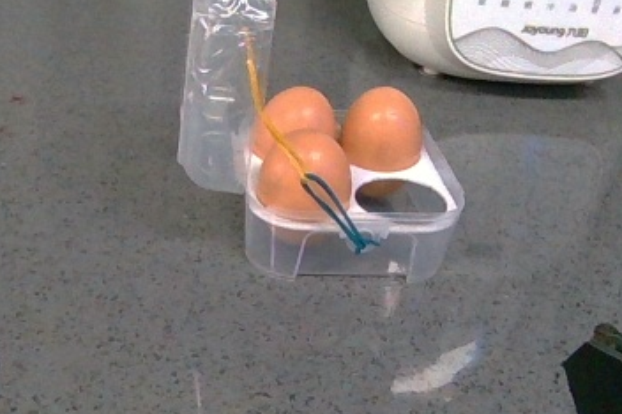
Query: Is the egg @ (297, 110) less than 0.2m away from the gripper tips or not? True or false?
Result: False.
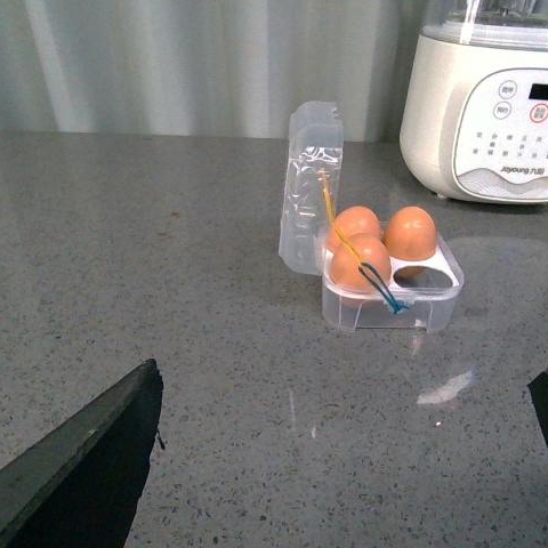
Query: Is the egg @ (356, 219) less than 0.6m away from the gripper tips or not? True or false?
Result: True.
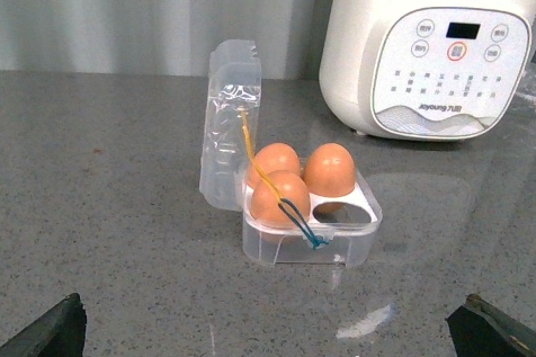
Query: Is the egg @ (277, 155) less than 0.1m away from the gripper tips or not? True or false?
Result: False.
